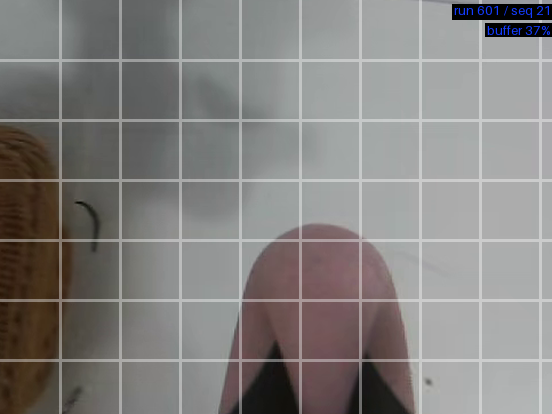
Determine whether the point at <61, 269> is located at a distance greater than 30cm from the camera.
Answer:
Yes
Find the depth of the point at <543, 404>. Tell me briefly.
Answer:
It's roughly 34.1cm from the lens.
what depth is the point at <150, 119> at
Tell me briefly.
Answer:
Somewhere near 41.9cm.
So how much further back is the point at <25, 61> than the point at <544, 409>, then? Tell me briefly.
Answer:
The point at <25, 61> is farther by 10.1cm.
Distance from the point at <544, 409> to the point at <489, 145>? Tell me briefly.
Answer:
~16.9cm
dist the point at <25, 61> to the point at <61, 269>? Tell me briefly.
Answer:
I'd say 16.2cm.
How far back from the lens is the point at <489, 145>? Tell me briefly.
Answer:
The point at <489, 145> sits about 38.4cm away.
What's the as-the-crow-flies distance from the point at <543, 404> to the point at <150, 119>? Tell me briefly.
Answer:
That's roughly 31.5cm.
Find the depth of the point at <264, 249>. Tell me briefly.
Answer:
Somewhere near 38.4cm.
